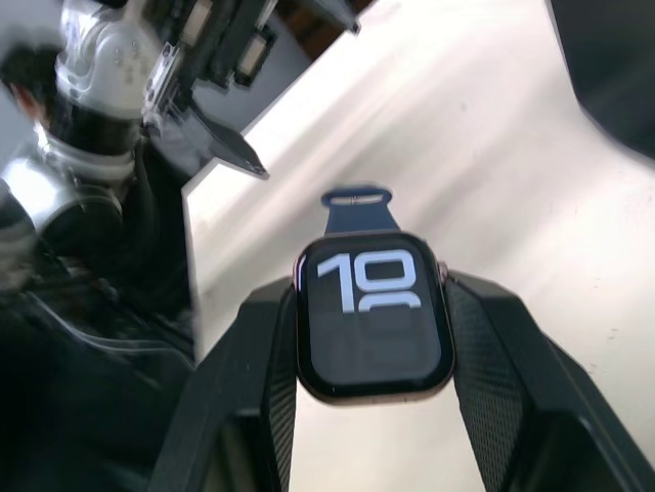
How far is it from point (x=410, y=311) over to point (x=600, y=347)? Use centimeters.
10.2 cm
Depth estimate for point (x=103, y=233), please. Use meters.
0.320 m
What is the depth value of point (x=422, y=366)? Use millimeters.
81 mm
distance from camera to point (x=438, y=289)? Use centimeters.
9.1 cm
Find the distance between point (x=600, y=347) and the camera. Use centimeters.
14.3 cm
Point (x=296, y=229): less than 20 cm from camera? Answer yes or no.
no
